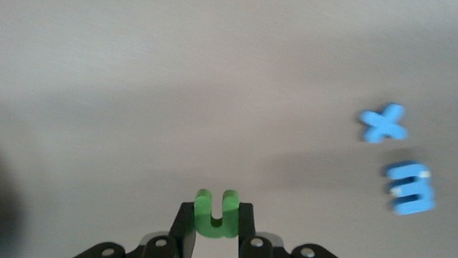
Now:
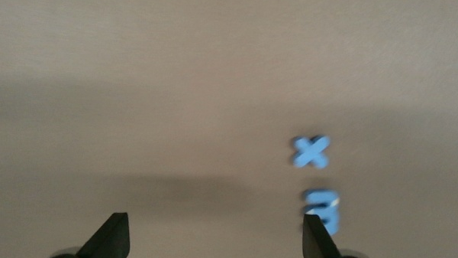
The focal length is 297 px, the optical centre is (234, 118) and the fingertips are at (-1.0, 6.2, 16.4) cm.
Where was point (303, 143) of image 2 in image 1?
[372, 116]
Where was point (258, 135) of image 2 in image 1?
[319, 118]
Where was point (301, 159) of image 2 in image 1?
[373, 133]
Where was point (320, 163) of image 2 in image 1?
[398, 134]
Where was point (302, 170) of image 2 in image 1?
[378, 144]
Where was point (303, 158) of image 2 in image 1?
[376, 132]
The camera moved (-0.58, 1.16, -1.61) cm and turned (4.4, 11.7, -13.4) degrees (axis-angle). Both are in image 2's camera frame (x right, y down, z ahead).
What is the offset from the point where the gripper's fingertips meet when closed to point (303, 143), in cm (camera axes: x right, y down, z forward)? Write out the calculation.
Match in image 1: (372, 116)
Lens distortion: small
With the camera's turn undone = (372, 116) rotated by (-4.4, -11.7, 13.4) degrees = (299, 161)
Disparity in y = 161 - 143 = 18 px
Pixels from centre = 161 - 118 = 43 px
Depth = (focal length * move down - pixels from centre * move ahead) / disparity = (297 * 1.16 - 43 * (-1.61)) / 18 = (344.52 - (-69.23)) / 18 = 413.75 / 18 = 23.0 cm
Right of the camera = (x - centre x) * depth / focal length = (303 - 234) * 23.0 / 297 = 5.3 cm
Down from the camera = (y - centre y) * depth / focal length = (143 - 118) * 23.0 / 297 = 1.9 cm
From the fingertips = (right, down, depth) - fingertips = (5.3, 1.9, 23.0) - (-1.0, 6.2, 16.4) = (6.3, -4.3, 6.6) cm
Between the fingers? no
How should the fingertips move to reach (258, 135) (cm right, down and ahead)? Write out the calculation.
Match in image 1: (319, 118)
Lens distortion: small
With the camera's turn undone = (319, 118) rotated by (-4.4, -11.7, 13.4) degrees = (252, 153)
Disparity in y = 153 - 135 = 18 px
Pixels from centre = 153 - 118 = 35 px
Depth = (focal length * move down - pixels from centre * move ahead) / disparity = (297 * 1.16 - 35 * (-1.61)) / 18 = (344.52 - (-56.35)) / 18 = 400.87 / 18 = 22.3 cm
Right of the camera = (x - centre x) * depth / focal length = (258 - 234) * 22.3 / 297 = 1.8 cm
Down from the camera = (y - centre y) * depth / focal length = (135 - 118) * 22.3 / 297 = 1.3 cm
From the fingertips = (right, down, depth) - fingertips = (1.8, 1.3, 22.3) - (-1.0, 6.2, 16.4) = (2.8, -4.9, 5.9) cm
Between the fingers? no
